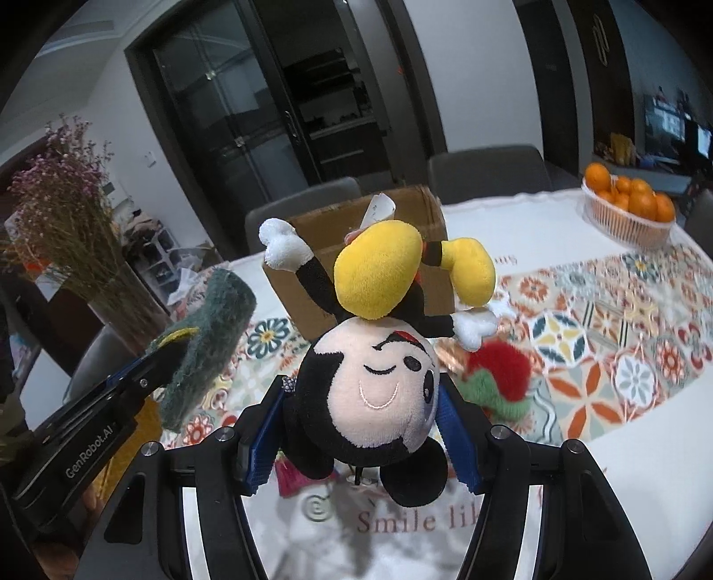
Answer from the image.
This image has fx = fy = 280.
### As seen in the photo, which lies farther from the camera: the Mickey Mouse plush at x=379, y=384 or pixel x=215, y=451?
the Mickey Mouse plush at x=379, y=384

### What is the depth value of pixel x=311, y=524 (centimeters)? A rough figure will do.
23cm

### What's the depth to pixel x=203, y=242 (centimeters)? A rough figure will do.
166cm

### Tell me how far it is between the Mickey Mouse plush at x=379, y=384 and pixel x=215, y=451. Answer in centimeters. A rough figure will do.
6cm

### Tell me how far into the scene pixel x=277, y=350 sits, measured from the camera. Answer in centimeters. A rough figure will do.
44cm

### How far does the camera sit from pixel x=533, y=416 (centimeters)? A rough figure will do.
24cm

